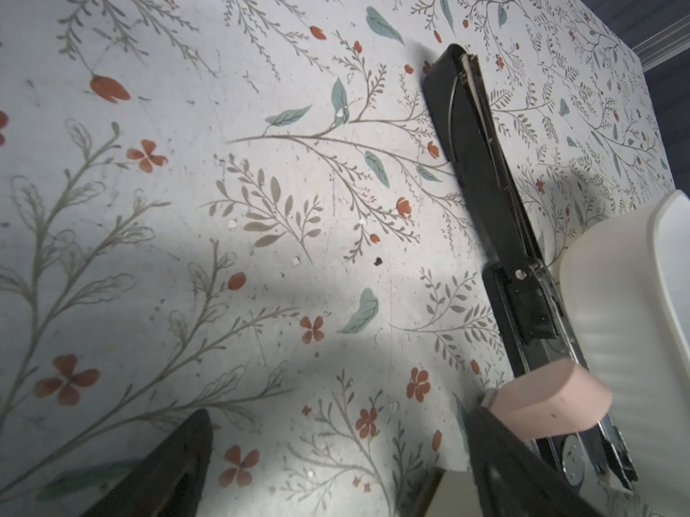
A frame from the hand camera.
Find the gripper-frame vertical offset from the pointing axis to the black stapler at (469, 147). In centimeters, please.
It's 6.3 cm up in the gripper's frame.

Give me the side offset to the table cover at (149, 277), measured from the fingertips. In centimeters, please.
Estimate: 6.8 cm to the left.

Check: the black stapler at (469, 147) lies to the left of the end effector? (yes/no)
no

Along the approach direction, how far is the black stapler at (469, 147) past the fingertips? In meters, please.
0.137 m.

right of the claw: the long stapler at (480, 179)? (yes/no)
yes

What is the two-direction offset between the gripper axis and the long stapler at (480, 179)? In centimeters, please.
Shift 9.4 cm to the right and 4.6 cm up.

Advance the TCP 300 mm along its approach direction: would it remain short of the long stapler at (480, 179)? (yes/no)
no

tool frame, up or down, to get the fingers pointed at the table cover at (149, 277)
For pointing at the table cover at (149, 277), the required vertical shift in the end effector's frame is up.

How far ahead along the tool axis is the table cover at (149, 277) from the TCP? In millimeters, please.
31 mm in the pointing direction.

